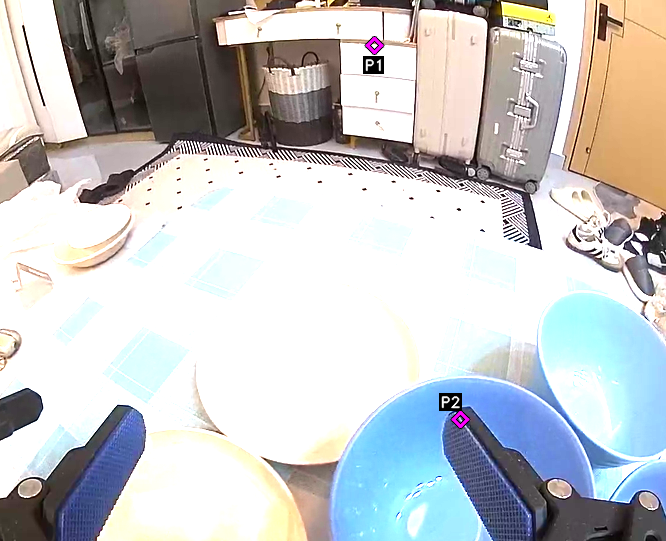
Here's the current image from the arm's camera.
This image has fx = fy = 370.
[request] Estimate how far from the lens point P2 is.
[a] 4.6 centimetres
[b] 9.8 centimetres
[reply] [b]
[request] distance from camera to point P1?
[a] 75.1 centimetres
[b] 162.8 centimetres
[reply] [b]
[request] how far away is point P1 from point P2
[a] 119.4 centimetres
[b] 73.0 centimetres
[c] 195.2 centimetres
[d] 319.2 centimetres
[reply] [c]
